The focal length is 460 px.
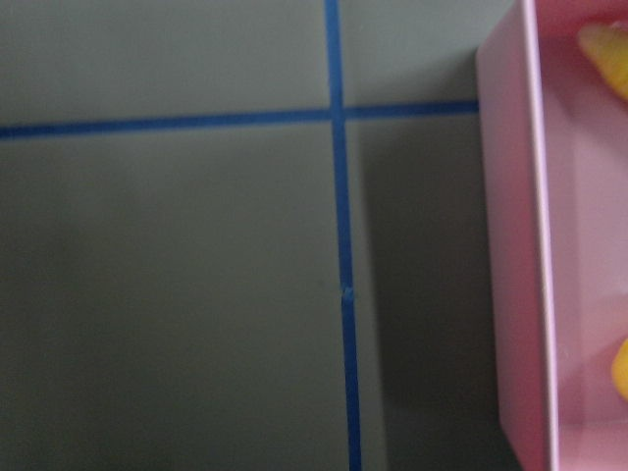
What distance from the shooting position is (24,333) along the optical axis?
0.359 m

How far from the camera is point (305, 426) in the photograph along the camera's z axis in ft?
1.195

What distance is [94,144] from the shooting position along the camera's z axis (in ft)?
1.111

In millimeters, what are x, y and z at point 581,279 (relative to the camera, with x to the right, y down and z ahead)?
(200, 31, 341)

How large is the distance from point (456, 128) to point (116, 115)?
0.821 feet

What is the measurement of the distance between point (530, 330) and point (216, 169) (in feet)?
0.780

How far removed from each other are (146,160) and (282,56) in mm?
126

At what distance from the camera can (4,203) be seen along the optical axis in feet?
1.133

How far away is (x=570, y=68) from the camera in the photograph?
0.322m

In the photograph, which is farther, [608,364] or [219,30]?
[608,364]

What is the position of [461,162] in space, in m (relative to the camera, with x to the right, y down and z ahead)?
(0.109, -0.055, 0.336)

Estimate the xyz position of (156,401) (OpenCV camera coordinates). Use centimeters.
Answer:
(-12.6, 13.2, 36.4)

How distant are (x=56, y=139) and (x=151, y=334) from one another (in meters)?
0.163

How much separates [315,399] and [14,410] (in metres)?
0.245

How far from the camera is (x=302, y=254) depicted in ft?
1.138

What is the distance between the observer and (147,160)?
0.339 m

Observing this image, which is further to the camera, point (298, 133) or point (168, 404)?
point (168, 404)

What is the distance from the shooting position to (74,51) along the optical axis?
0.330 meters

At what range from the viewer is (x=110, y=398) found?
365 millimetres

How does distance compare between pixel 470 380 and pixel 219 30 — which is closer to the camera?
pixel 219 30

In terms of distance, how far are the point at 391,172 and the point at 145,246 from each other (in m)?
0.194
